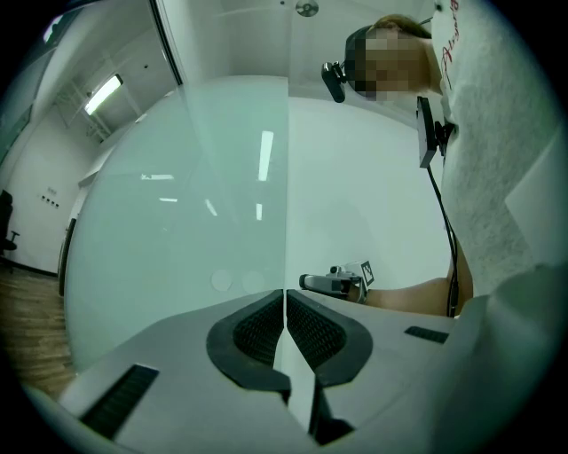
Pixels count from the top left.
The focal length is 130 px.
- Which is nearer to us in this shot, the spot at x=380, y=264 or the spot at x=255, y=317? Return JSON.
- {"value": "spot at x=255, y=317"}
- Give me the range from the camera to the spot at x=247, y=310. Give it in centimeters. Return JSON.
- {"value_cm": 7.2}
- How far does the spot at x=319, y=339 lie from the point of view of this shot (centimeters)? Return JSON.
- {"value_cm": 6.7}
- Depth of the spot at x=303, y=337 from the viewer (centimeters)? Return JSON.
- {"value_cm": 8.2}
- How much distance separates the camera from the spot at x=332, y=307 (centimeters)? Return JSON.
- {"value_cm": 7.3}
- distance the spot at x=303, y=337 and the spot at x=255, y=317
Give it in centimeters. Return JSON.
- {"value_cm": 4.3}
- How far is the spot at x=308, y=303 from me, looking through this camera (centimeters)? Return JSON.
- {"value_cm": 8.3}
